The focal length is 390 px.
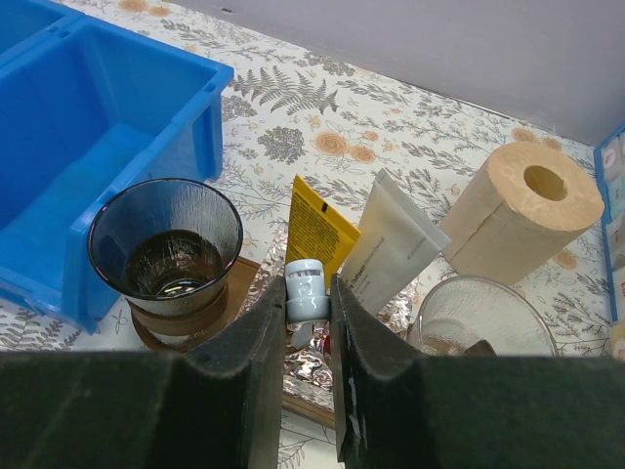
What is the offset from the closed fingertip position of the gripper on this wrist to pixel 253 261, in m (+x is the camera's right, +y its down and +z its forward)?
(-0.055, 0.002, 0.217)

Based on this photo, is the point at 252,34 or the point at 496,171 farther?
the point at 252,34

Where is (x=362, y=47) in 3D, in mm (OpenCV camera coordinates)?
(76, -292, 581)

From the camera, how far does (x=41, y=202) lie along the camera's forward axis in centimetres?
36.2

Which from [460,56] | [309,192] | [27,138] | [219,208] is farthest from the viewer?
[460,56]

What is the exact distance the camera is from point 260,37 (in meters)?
0.577

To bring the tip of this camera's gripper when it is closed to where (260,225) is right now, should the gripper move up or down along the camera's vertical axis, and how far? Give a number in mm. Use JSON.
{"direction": "up", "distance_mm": 33}

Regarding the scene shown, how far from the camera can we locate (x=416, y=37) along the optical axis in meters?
0.549

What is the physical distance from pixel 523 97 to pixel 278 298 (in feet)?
1.973

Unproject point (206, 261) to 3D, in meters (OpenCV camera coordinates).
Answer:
(-0.074, 0.016, 0.268)

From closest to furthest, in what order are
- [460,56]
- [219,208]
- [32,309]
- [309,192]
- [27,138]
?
[309,192] < [219,208] < [32,309] < [27,138] < [460,56]

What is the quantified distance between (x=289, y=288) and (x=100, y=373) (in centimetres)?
9.7

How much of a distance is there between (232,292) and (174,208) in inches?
3.74

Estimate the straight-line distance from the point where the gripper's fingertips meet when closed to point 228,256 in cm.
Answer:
10.3

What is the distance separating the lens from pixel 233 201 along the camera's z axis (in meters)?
0.401

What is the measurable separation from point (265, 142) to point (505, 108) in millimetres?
388

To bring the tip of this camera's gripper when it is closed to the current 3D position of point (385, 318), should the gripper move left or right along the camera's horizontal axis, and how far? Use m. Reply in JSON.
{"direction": "right", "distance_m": 0.046}

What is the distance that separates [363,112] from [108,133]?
1.030ft

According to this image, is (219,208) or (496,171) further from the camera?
(496,171)

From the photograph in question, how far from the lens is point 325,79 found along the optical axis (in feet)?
1.786

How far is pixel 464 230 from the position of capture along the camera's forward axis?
0.368 m

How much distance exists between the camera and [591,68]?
0.513 metres

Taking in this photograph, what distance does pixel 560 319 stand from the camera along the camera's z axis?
1.270 feet

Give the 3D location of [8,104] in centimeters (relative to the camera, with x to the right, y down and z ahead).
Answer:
(-24.4, -10.8, 30.4)

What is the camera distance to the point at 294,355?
22.0cm

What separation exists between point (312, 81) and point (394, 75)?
14.4cm

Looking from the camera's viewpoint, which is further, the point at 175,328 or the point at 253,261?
the point at 253,261
